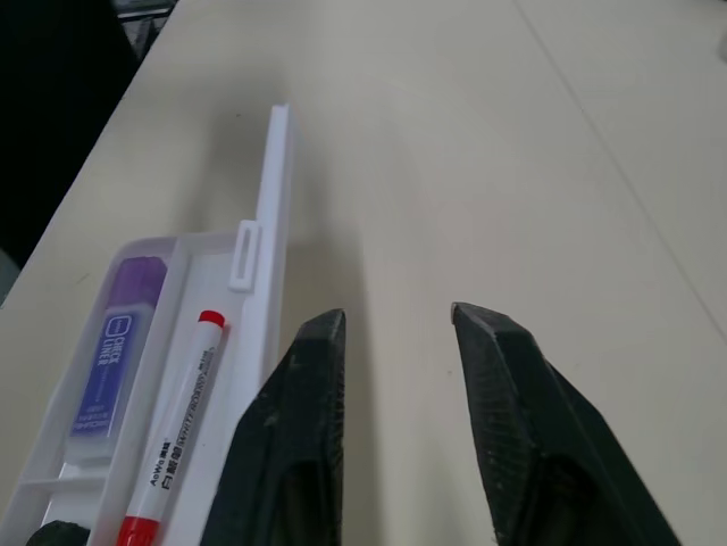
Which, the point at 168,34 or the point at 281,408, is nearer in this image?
the point at 281,408

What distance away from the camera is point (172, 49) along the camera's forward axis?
17.52 inches

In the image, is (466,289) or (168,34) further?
(168,34)

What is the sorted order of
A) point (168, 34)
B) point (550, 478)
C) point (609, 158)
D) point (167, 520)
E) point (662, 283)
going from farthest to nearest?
point (168, 34)
point (609, 158)
point (662, 283)
point (167, 520)
point (550, 478)

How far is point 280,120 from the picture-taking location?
0.590ft

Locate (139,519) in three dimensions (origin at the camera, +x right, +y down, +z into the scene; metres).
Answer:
(-0.087, 0.096, 0.174)

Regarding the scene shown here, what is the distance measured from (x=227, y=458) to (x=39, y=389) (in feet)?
0.71

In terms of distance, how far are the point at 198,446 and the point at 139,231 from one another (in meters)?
0.15

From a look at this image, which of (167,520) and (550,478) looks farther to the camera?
(167,520)

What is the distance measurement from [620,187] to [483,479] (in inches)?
9.96

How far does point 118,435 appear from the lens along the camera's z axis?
7.70 inches

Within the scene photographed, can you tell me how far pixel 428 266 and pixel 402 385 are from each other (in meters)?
0.07

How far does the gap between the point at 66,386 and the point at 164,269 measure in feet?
0.25

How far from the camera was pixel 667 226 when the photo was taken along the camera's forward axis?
0.823 ft

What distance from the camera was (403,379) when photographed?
205mm

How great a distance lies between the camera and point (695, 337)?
0.684 feet

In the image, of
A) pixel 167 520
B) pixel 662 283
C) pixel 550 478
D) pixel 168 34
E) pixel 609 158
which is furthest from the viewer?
pixel 168 34

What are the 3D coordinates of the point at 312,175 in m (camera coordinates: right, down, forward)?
(-0.032, -0.066, 0.301)

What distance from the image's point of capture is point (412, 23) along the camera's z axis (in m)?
0.43

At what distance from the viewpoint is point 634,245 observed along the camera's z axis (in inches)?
9.63

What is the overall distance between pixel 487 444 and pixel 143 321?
0.20m

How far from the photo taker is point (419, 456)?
18.3 cm

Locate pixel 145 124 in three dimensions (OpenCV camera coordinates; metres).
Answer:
(-0.176, -0.123, 0.365)
